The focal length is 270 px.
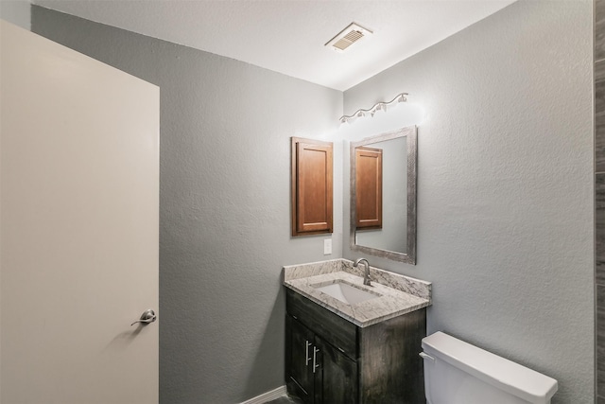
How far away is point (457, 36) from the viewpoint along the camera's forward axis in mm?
1534

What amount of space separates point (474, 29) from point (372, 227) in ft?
4.46

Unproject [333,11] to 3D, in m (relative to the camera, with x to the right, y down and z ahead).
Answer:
(0.16, -0.99, 1.39)

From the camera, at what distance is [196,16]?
143 centimetres

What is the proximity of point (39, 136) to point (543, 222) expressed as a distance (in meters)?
2.05

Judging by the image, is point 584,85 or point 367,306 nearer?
point 584,85

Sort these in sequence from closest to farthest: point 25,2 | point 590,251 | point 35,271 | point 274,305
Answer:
point 35,271 < point 590,251 < point 25,2 < point 274,305

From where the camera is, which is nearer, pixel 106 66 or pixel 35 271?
pixel 35 271

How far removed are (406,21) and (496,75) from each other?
0.55m

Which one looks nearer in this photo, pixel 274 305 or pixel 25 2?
pixel 25 2

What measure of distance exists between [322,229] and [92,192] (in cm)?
156

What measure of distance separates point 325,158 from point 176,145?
3.73ft

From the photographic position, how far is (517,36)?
1.29m

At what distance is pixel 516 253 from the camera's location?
129cm

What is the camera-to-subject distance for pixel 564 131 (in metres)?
1.15

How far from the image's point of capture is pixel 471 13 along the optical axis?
1.39 metres

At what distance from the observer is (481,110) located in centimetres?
143

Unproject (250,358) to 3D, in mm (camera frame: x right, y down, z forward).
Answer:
(-381, 1133, 1937)

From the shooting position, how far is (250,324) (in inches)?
76.3

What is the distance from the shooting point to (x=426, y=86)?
1.69 metres

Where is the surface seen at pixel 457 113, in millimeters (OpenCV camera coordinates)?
(890, -512, 1536)

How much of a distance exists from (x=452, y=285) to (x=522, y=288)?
337 mm

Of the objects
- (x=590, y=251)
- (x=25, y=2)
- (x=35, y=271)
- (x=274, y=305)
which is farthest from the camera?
(x=274, y=305)
